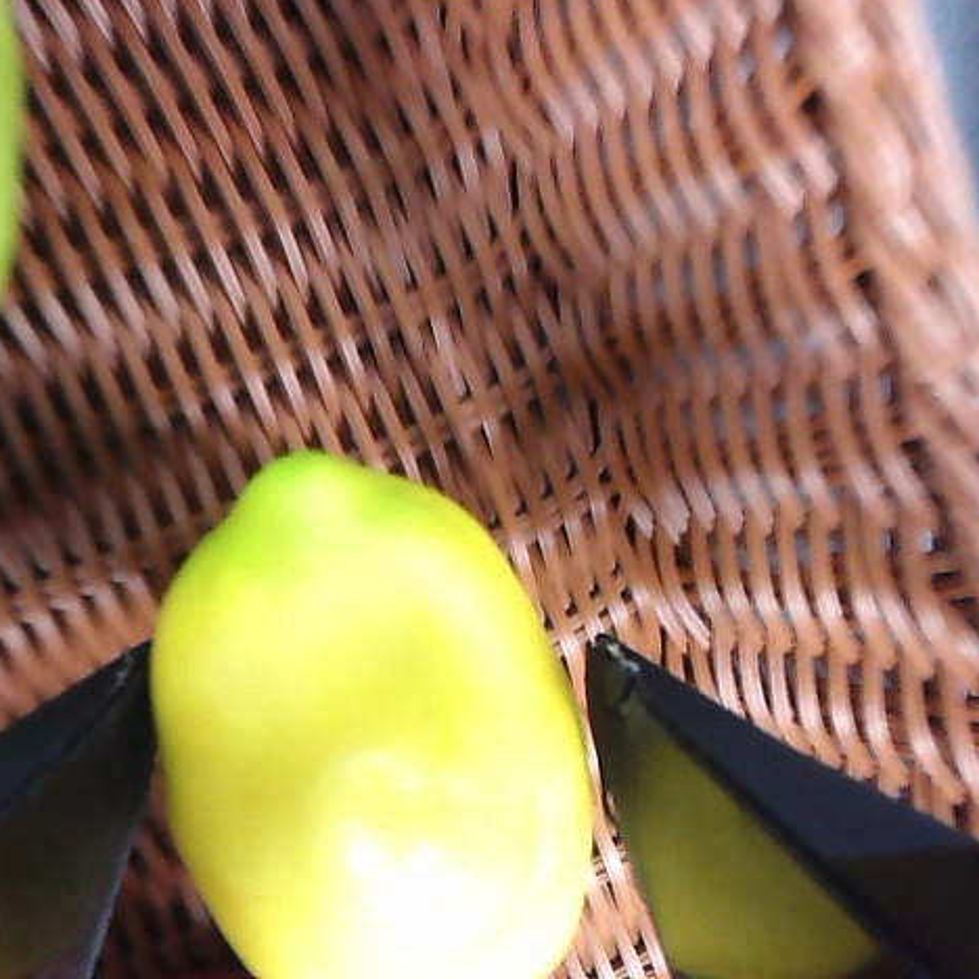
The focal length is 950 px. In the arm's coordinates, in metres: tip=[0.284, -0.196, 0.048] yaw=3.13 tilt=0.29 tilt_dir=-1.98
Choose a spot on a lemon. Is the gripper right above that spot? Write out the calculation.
Lemon: at (362, 731)
Spot straight below the gripper: (376, 670)
Offset right in the image ≈ -0.004 m
Offset up in the image ≈ 0.001 m
Image right, in the arm's axes = (cos(yaw), sin(yaw)) = (cos(3.13), sin(3.13)) = (-1.000, 0.012)
Image up, in the arm's axes = (-sin(yaw), cos(yaw)) = (-0.012, -1.000)
Move = offset right × image right + offset up × image up = -0.004 × (-1.000, 0.012) + 0.001 × (-0.012, -1.000) = (0.004, -0.001) m
Goal = tip + move = (0.284, -0.196) + (0.004, -0.001) = (0.288, -0.197) m
Distance to move = √(0.004² + (-0.001)²) = 0.004 m
Lined up (within 0.02 m)? 0.004 < 0.02, so yes
